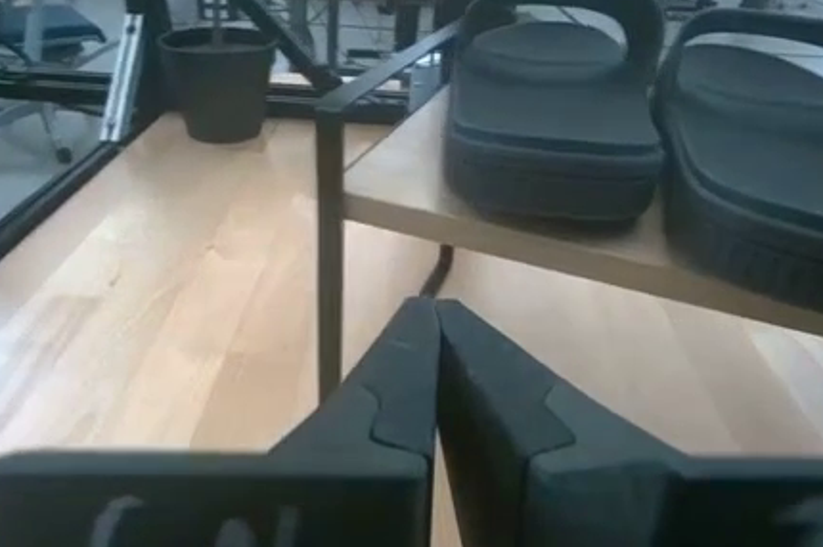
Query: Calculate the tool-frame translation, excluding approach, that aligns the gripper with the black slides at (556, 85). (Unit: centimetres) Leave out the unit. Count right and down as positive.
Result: (6.6, -2.4)
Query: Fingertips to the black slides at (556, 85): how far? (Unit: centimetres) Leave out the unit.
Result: 18.7
